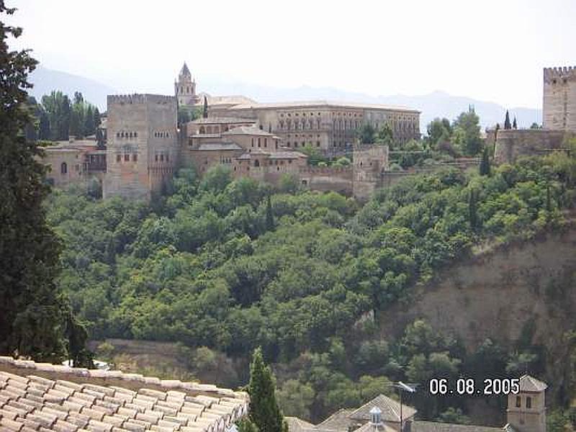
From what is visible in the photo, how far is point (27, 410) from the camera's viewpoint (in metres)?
11.0

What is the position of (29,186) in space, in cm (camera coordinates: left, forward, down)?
(344, 1644, -39)

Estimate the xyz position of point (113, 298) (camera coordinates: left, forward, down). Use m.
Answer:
(7.03, 49.66, 3.32)

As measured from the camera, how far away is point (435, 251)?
159 ft

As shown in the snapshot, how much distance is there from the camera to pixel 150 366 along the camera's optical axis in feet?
148

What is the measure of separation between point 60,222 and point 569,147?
22088 millimetres

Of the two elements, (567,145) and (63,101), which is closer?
(567,145)

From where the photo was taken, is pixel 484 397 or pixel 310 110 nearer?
pixel 484 397

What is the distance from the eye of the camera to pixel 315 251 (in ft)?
165

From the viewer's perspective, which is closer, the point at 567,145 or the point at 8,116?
the point at 8,116

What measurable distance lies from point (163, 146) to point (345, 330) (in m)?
13.2

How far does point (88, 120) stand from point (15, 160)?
48110mm

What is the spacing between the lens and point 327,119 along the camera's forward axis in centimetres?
6209

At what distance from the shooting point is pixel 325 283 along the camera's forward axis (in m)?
48.5

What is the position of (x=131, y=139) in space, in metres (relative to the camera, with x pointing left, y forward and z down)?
(6.82, 53.78, -3.34)

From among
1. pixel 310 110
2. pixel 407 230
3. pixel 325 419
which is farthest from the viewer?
pixel 310 110

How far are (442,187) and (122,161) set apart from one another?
1395 centimetres

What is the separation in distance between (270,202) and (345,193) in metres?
3.63

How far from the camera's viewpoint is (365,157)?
172 feet

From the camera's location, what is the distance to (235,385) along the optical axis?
44.9 m

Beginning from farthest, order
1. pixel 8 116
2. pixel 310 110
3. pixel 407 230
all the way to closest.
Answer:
pixel 310 110 → pixel 407 230 → pixel 8 116

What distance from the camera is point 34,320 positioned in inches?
622

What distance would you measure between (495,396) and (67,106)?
95.8ft
